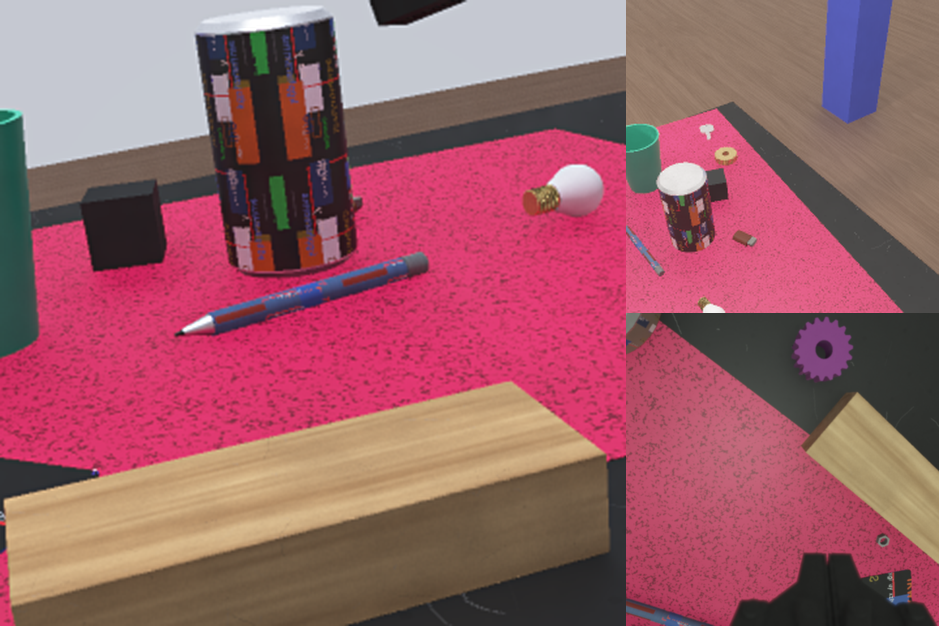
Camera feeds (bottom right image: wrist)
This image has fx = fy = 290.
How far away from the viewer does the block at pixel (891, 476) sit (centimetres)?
20.4
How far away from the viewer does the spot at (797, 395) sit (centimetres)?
21.4
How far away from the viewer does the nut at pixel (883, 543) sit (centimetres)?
24.6
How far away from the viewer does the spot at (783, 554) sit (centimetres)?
24.5
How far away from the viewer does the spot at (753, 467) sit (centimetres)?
22.5
